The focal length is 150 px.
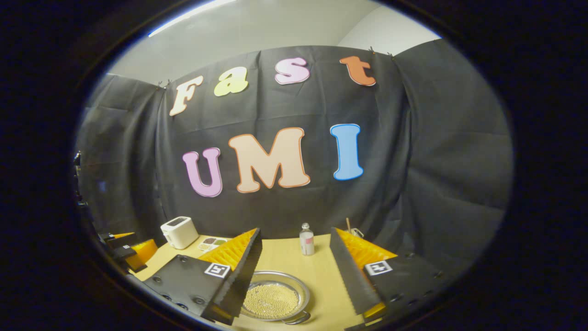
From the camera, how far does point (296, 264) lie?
0.504 meters

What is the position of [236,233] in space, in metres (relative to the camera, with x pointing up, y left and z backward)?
(-0.440, 0.351, -0.758)

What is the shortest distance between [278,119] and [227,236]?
84.6 cm

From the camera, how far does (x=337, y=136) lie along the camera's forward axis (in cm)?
77.0

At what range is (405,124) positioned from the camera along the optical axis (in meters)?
0.743

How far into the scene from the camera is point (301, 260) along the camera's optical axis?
1.754ft

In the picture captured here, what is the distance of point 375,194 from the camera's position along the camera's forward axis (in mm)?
802

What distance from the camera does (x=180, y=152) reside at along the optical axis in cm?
71.5

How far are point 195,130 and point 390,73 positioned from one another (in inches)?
56.04

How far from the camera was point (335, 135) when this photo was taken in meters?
0.770

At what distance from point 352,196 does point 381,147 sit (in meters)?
0.380

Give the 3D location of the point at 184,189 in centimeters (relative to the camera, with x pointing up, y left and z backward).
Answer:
(-14.4, 68.4, -71.9)

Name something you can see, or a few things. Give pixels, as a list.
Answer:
- pot (275, 297)

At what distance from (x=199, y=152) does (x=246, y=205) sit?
0.442 meters

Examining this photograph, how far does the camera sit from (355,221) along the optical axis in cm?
80.6
